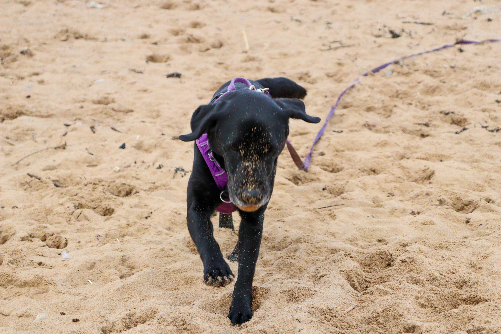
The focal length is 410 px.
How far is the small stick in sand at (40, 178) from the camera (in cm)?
456.6
